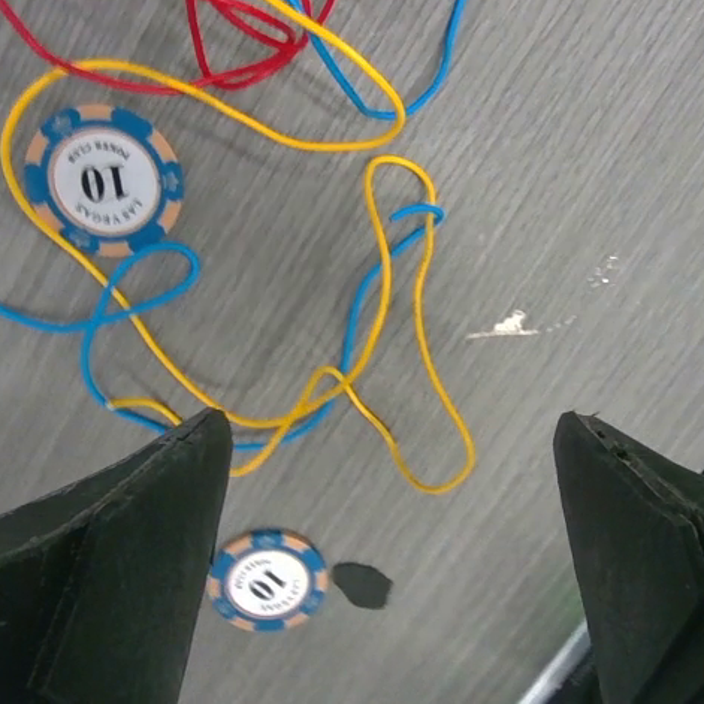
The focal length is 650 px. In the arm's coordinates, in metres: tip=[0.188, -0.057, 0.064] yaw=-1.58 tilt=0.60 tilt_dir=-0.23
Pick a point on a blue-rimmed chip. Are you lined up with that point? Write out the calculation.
Blue-rimmed chip: pixel (100, 162)
Spot straight below the gripper: (377, 352)
Error right in the image ≈ -0.075 m
Error up in the image ≈ 0.059 m
Image right, in the arm's axes = (cos(yaw), sin(yaw)) = (cos(-1.58), sin(-1.58)) = (-0.009, -1.000)
Image up, in the arm's axes = (-sin(yaw), cos(yaw)) = (1.000, -0.009)
Move = error right * image right + error up * image up = -0.075 * (-0.009, -1.000) + 0.059 * (1.000, -0.009) = (0.060, 0.074) m
Target = tip + move = (0.188, -0.057) + (0.060, 0.074) = (0.248, 0.017) m
Length of the move = sqrt(0.060^2 + 0.074^2) = 0.095 m
Lined up (within 0.02 m)? 0.095 >= 0.02, so no
